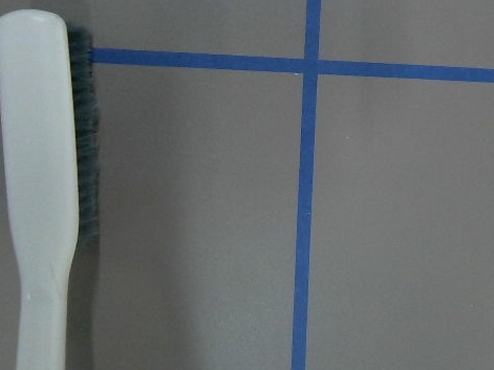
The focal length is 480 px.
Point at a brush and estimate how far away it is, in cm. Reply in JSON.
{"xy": [44, 68], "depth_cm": 27.7}
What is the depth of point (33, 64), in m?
0.275
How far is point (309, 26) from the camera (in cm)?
33.6
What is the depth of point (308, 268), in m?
0.343
